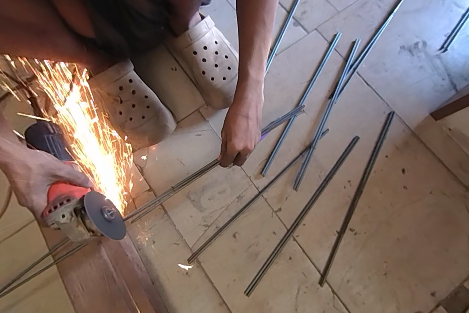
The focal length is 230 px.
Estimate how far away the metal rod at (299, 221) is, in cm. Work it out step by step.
Edges: (357, 135), (245, 295)
Real span ≈ 39.9 cm
Apparent span = √((357 − 245)² + (295 − 135)²) = 195 px
Distance from the camera = focal length × real span ÷ apparent span = 230 × 39.9 ÷ 195 = 47.1 cm
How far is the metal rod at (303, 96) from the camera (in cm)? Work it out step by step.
Edges: (339, 31), (262, 175)
Real span ≈ 36.8 cm
Apparent span = √((339 − 262)² + (175 − 31)²) = 163 px
Distance from the camera = focal length × real span ÷ apparent span = 230 × 36.8 ÷ 163 = 51.9 cm
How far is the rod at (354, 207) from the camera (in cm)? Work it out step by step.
Edges: (392, 111), (319, 285)
Real span ≈ 38.7 cm
Apparent span = √((392 − 319)² + (285 − 111)²) = 189 px
Distance from the camera = focal length × real span ÷ apparent span = 230 × 38.7 ÷ 189 = 47.1 cm
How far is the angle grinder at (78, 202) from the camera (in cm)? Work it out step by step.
Edges: (33, 123), (118, 240)
Real span ≈ 25.1 cm
Apparent span = √((118 − 33)² + (240 − 123)²) = 145 px
Distance from the camera = focal length × real span ÷ apparent span = 230 × 25.1 ÷ 145 = 39.8 cm
